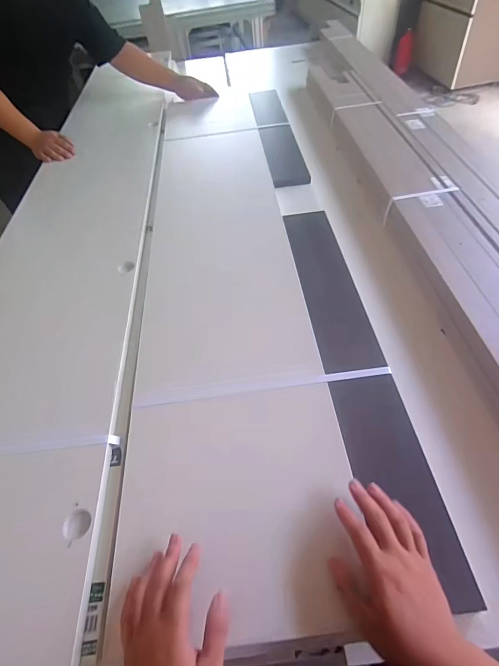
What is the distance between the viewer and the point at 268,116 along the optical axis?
1.192 meters

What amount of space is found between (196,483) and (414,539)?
0.264 m

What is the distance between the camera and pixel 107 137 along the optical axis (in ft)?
3.975

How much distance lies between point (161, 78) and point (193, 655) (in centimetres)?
163.9

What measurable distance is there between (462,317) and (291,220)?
0.405 metres

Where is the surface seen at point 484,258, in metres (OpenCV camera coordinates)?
(0.454, -0.144, 0.714)

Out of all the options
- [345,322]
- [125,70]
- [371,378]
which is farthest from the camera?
[125,70]

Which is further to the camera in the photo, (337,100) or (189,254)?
(337,100)

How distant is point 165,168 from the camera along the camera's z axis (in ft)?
3.402

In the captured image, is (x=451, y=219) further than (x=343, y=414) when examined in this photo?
Yes

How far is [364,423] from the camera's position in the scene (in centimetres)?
51.8

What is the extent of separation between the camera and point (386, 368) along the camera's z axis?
0.564 m

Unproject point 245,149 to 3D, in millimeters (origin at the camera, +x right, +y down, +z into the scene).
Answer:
(-13, -532, 1069)

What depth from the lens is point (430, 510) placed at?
43.8cm

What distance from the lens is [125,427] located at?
56.7 cm

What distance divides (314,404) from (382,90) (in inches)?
52.12

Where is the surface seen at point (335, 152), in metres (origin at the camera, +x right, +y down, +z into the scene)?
(0.270, -0.568, 1.160)

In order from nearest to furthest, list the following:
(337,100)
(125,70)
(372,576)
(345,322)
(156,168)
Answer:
(372,576) → (345,322) → (156,168) → (337,100) → (125,70)

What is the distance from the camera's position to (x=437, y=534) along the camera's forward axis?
424mm

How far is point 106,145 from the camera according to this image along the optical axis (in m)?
1.174

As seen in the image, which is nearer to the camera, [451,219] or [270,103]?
[451,219]

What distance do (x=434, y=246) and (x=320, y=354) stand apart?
0.365 m

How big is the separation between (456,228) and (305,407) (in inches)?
21.23
